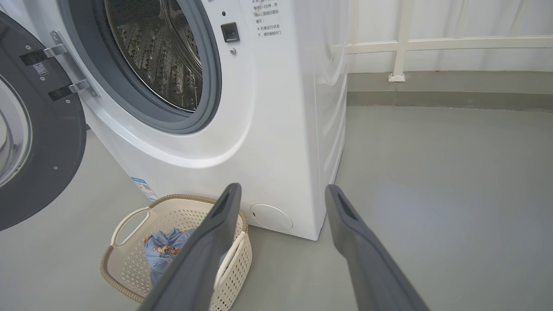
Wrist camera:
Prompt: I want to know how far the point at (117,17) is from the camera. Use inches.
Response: Around 16.2 inches.

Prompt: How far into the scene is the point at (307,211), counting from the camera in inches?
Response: Around 16.0 inches.

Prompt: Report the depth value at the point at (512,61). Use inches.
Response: Around 31.3 inches.

